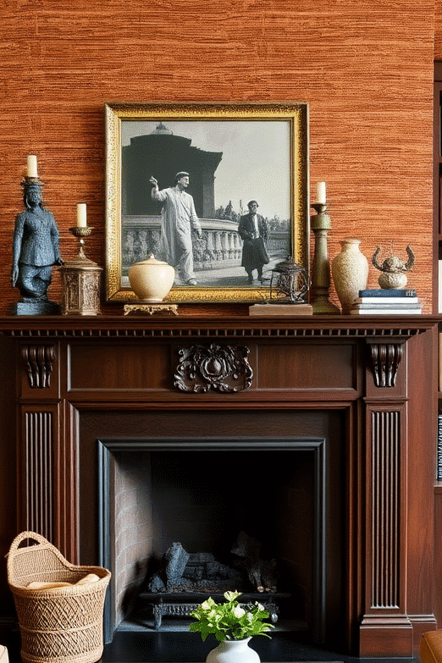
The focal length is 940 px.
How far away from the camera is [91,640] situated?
3.77 metres

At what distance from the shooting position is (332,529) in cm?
401

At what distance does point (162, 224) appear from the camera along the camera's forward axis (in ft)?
13.5

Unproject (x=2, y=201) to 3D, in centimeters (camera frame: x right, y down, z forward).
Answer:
(-94, -55, 408)

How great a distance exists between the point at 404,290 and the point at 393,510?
91cm

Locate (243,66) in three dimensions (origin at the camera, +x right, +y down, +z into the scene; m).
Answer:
(0.10, -1.13, 4.10)

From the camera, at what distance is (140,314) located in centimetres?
395

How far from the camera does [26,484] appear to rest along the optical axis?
394cm

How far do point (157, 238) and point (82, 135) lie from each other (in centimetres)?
54

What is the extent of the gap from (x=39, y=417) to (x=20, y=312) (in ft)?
1.47

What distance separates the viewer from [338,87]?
13.4 ft

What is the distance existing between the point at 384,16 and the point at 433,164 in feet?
2.15

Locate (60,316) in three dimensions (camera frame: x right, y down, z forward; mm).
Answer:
(-661, -61, 3891)

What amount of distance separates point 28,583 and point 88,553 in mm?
299

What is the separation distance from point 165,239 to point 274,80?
822mm

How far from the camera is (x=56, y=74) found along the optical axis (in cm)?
408

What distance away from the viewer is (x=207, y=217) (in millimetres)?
4132

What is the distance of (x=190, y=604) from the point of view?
422 cm
